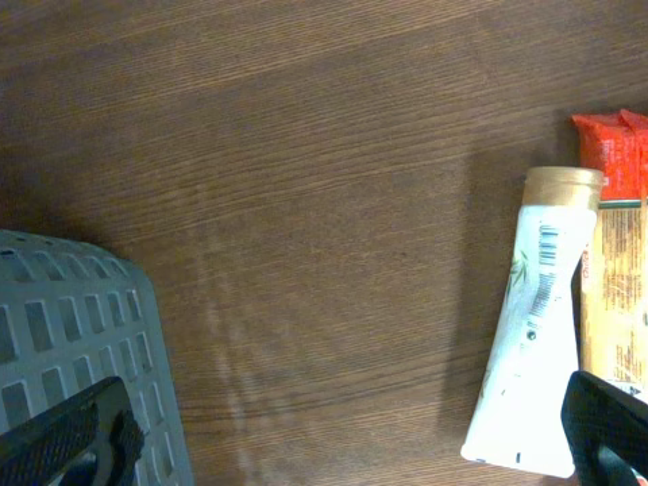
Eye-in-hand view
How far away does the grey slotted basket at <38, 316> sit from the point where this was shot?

Around 220 mm.

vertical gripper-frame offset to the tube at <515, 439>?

Approximately 188 mm down.

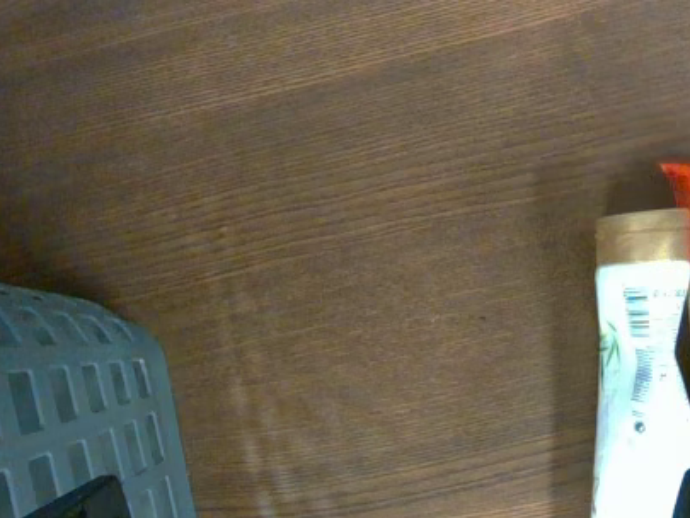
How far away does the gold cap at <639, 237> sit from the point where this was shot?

Around 293 mm.

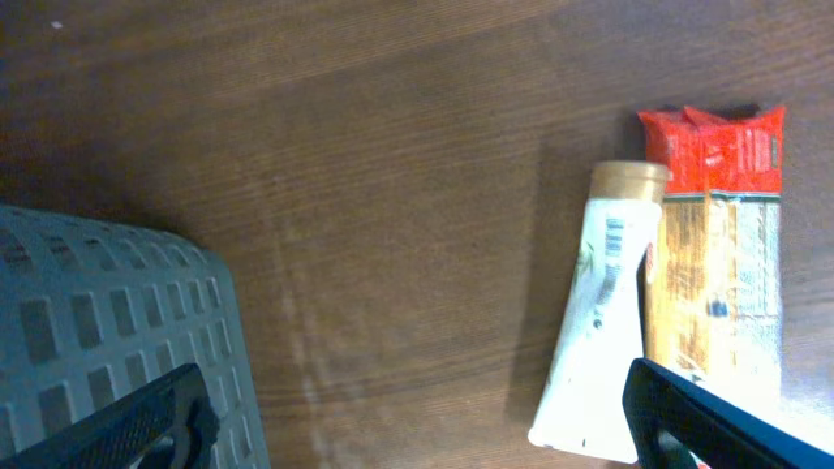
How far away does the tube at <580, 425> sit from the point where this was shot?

Around 308 mm.

